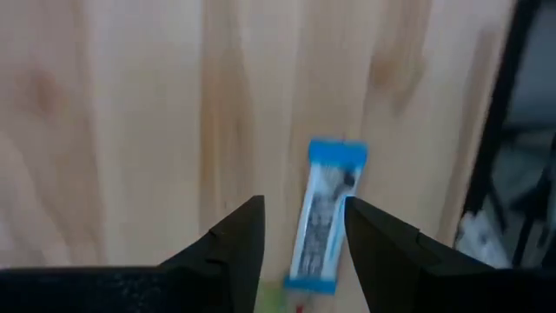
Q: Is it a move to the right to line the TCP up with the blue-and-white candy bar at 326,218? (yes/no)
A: yes
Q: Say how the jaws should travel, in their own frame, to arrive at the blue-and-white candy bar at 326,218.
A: right by 16 millimeters, down by 33 millimeters and forward by 45 millimeters
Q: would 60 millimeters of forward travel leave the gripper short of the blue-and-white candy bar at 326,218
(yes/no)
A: no
